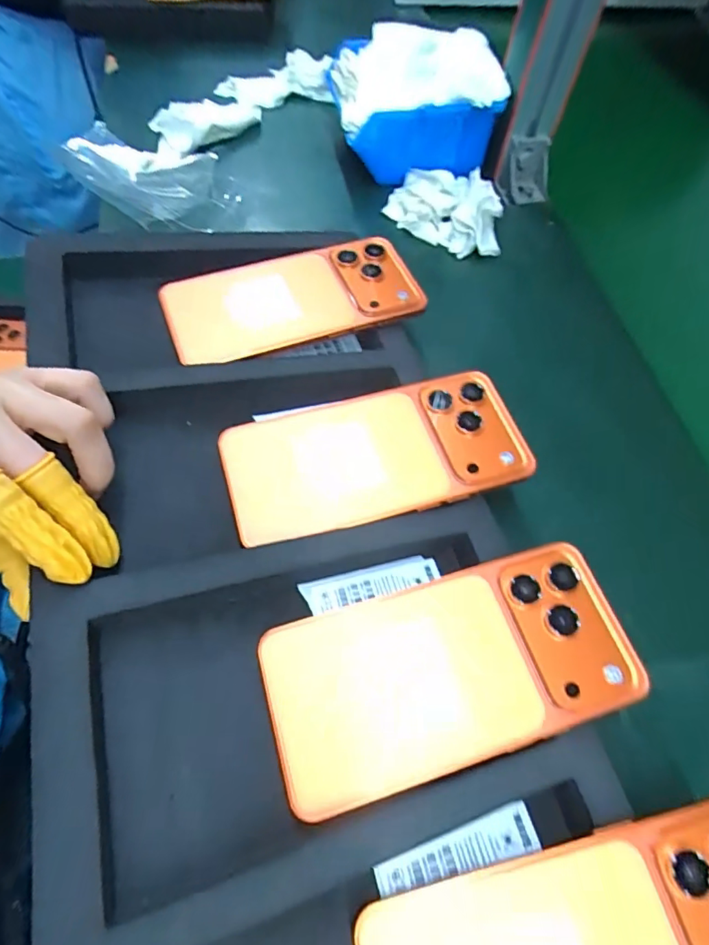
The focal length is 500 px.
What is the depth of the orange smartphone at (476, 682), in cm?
22.4
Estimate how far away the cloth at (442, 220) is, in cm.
42.3
